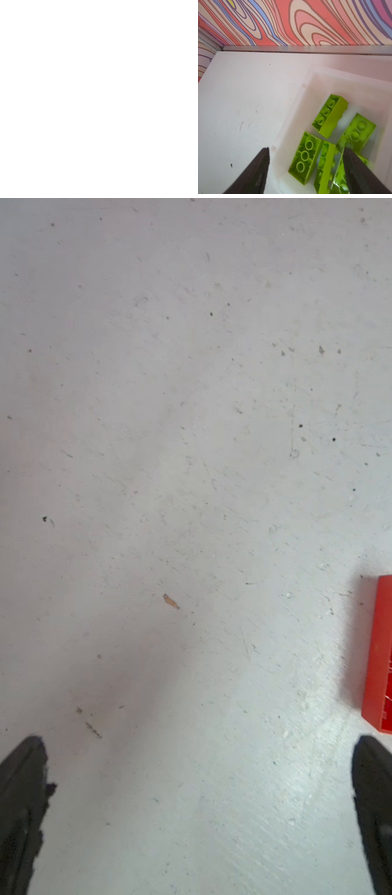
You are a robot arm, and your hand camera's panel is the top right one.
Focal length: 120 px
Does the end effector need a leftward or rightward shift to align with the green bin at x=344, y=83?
Right.
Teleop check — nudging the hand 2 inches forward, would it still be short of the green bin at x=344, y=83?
Yes.
